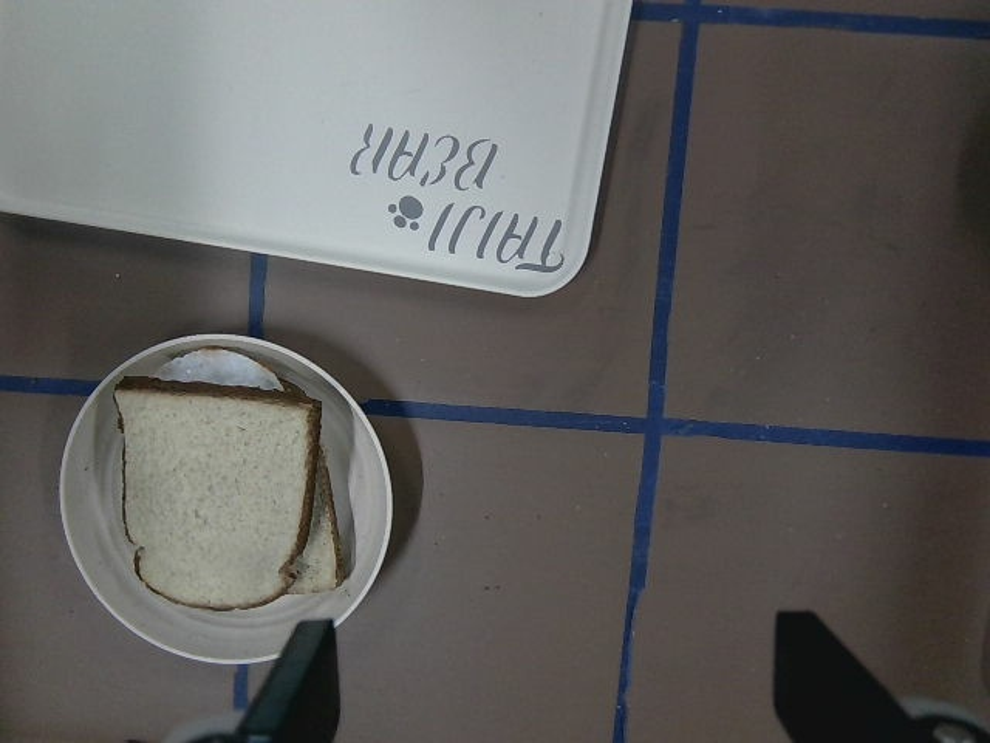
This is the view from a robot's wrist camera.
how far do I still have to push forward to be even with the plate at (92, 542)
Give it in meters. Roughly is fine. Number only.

0.27

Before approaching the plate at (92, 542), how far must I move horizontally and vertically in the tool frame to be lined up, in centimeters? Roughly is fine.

left by 26 / down by 8

